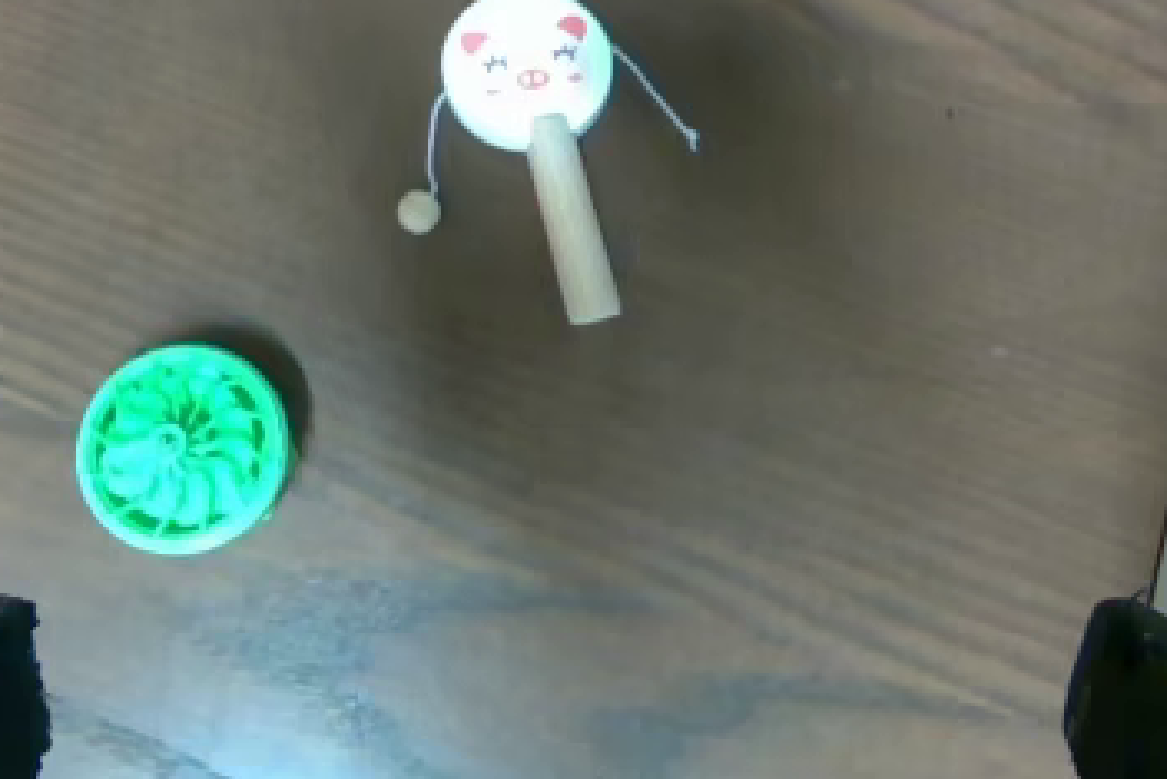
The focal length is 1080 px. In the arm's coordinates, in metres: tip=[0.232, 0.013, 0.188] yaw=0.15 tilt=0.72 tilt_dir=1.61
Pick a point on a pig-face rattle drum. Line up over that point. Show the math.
Pig-face rattle drum: at (528, 58)
Spot straight below the gripper: (466, 594)
Error right in the picture ≈ 0.014 m
Error up in the picture ≈ 0.150 m
Picture right, in the arm's axes = (cos(yaw), sin(yaw)) = (cos(0.15), sin(0.15)) = (0.989, 0.149)
Picture up, in the arm's axes = (-sin(yaw), cos(yaw)) = (-0.149, 0.989)
Move = error right × picture right + error up × picture up = 0.014 × (0.989, 0.149) + 0.150 × (-0.149, 0.989) = (-0.009, 0.150) m
Goal = tip + move = (0.232, 0.013) + (-0.009, 0.150) = (0.223, 0.163) m
Distance to move = √((-0.009)² + 0.150²) = 0.150 m
Lined up before moving (within 0.02 m)? 0.150 ≥ 0.02, so no
